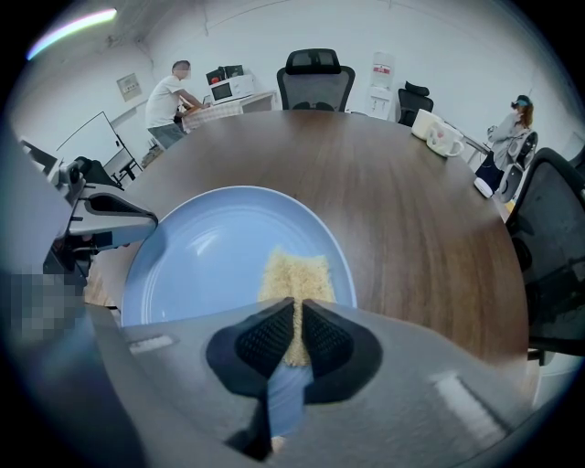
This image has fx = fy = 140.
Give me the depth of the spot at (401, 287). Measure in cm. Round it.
The spot at (401, 287) sits about 12cm away.
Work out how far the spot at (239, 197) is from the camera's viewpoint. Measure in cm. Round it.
Approximately 17cm.
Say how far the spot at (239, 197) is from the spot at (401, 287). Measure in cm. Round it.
Close to 22cm.
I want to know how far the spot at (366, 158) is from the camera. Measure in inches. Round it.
I'd estimate 10in.
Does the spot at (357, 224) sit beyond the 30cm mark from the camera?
no
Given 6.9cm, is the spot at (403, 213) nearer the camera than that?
no
